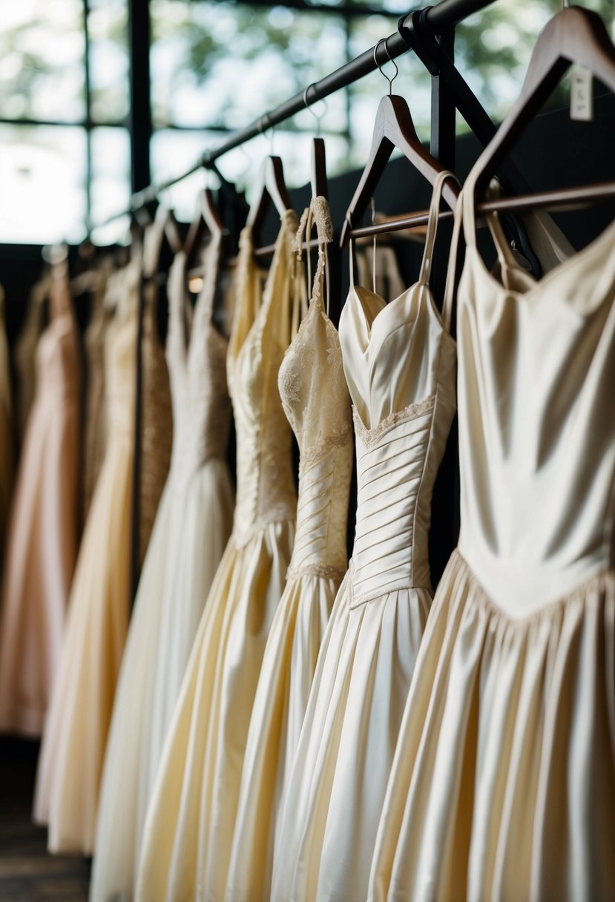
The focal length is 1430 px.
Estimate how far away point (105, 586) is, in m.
3.023
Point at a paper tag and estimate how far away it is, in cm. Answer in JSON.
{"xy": [581, 95], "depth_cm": 162.0}
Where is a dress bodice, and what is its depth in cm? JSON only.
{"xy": [398, 426], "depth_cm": 183.5}
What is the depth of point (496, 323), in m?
1.661
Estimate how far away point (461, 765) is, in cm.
166.7
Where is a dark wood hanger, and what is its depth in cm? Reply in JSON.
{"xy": [381, 151], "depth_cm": 192.7}
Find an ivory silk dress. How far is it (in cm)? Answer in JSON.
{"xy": [101, 584], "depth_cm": 302.8}
